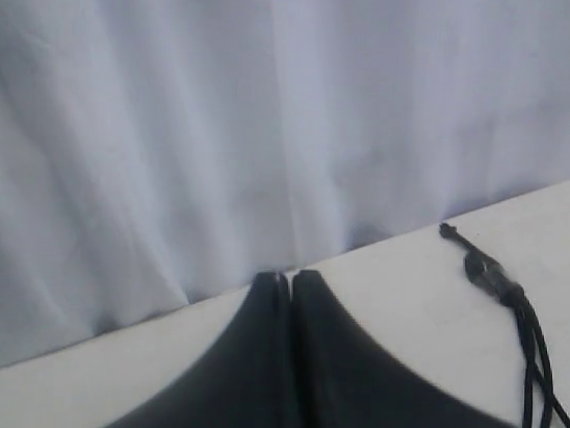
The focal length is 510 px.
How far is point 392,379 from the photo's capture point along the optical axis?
72 mm

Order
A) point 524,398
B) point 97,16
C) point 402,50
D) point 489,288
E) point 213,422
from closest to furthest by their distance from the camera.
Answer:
point 213,422 < point 97,16 < point 524,398 < point 402,50 < point 489,288

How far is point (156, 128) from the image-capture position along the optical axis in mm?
469

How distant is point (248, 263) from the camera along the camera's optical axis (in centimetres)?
59.8

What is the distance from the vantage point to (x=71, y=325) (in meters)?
0.558

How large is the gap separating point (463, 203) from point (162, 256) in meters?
0.375

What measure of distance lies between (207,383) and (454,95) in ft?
1.750

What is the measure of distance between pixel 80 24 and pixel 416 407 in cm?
39.8

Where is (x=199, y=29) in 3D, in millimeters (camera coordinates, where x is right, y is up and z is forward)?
(-72, 155, 428)

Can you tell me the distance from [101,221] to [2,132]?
0.117 metres

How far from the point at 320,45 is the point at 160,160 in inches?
7.33

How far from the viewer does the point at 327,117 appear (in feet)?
1.696

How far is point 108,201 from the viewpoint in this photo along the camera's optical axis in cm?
46.9

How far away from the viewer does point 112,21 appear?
40.2 cm

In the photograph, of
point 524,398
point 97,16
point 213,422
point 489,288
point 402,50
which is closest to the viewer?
point 213,422

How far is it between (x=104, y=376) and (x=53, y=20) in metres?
0.350

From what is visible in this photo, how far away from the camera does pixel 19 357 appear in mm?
563

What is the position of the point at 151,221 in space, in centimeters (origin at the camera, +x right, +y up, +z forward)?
(-13.4, -0.7, 51.5)

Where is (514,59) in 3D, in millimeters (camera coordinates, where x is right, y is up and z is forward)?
(243, 163, 541)

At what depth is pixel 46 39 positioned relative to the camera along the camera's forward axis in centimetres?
37.1

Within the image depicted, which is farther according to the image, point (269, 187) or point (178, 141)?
point (269, 187)

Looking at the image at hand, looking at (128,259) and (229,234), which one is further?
(229,234)

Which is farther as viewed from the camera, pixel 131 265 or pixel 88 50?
pixel 131 265
